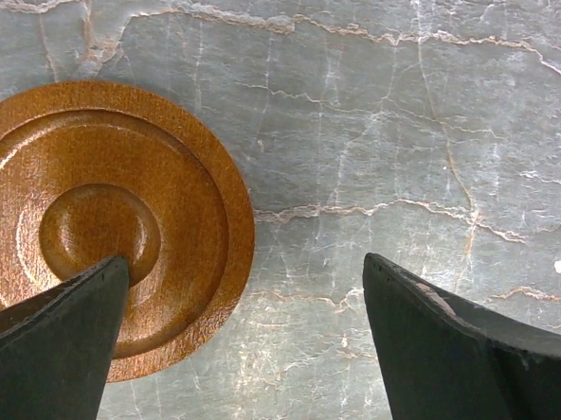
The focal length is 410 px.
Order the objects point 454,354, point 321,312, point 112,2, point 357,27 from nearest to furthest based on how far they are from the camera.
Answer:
point 454,354 < point 112,2 < point 357,27 < point 321,312

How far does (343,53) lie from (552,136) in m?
0.103

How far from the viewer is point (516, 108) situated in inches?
7.08

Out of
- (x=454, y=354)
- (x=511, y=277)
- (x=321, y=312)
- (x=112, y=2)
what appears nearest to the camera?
(x=454, y=354)

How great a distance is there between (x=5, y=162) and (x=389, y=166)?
14.3 cm

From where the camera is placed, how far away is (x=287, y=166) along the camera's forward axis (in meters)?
0.161

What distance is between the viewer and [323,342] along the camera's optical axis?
18.2 centimetres

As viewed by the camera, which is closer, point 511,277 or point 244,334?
point 244,334

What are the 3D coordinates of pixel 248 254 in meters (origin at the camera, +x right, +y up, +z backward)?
(-0.013, -0.017, -0.158)

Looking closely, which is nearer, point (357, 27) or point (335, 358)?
point (357, 27)

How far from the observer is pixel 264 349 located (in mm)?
176

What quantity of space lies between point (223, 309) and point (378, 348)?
0.060 metres

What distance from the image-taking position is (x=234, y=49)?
14.6 cm

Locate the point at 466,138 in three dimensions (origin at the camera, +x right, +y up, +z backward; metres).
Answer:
(0.077, 0.030, -0.177)

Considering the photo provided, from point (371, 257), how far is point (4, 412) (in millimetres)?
110

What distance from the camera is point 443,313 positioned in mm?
93

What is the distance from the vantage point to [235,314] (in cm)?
16.9

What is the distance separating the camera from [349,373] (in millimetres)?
189

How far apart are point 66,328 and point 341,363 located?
12.8 cm

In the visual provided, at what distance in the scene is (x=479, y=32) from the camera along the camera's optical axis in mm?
168

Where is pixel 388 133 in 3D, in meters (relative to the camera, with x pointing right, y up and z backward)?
(0.043, 0.031, -0.168)

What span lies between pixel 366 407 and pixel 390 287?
103 mm

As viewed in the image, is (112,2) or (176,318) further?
(176,318)
